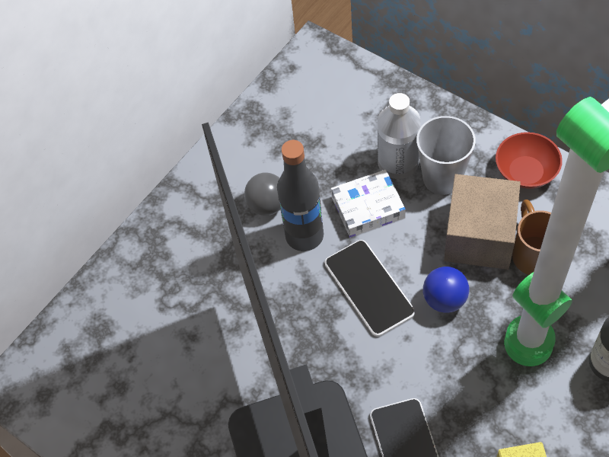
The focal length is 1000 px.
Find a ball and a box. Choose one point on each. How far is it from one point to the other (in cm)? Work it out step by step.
Ball: pixel (263, 194), depth ≈ 152.3 cm
Box: pixel (368, 202), depth ≈ 154.1 cm
Difference across the image ≈ 16.1 cm
Depth difference = 154.1 - 152.3 = 1.8 cm
Distance = √(difference across the image² + depth difference²) = √(16.1² + 1.8²) = 16.2 cm
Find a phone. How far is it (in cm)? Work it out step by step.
Location: (369, 288)
Edge pixels: (349, 301), (389, 274)
Apparent size = √((389 - 349)² + (301 - 274)²) = 48 px
Physical size ≈ 7.3 cm
Distance = focal length · physical size / apparent size = 1000 · 7.3 / 48 = 152.1 cm
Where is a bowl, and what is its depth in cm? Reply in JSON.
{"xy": [529, 159], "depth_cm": 158.9}
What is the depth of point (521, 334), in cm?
138.2
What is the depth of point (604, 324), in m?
1.332
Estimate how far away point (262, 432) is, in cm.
138.7
